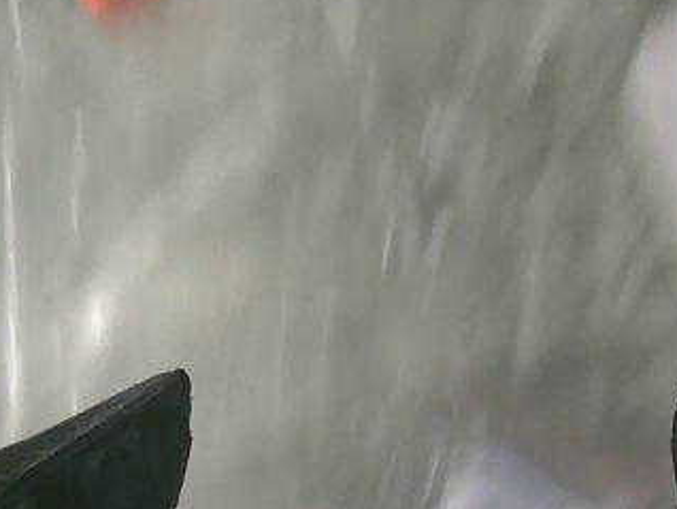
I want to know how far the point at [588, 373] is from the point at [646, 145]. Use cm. 8.5 cm.
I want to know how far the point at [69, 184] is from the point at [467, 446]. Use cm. 16.0 cm.
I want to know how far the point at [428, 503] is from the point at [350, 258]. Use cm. 8.9 cm.
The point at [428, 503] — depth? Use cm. 28.2 cm.
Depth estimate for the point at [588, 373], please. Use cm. 28.6 cm.
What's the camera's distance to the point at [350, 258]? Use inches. 11.4 in.
